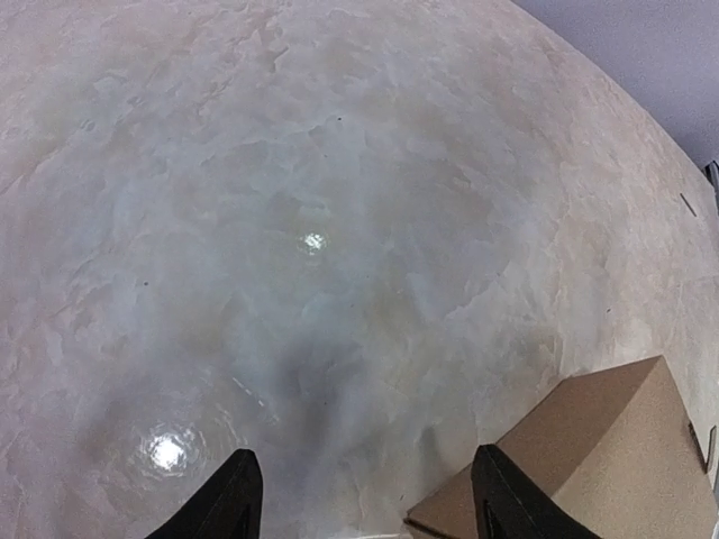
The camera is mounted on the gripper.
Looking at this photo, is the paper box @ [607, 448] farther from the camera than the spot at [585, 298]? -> no
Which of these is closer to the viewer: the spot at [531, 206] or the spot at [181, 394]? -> the spot at [181, 394]
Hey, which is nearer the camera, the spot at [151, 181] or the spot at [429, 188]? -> the spot at [151, 181]
